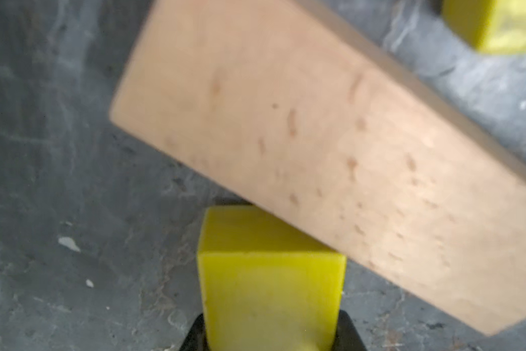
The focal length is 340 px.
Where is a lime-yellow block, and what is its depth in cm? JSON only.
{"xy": [272, 277], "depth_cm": 6.8}
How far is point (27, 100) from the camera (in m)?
0.07
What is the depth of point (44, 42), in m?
0.06
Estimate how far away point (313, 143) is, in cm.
5.2
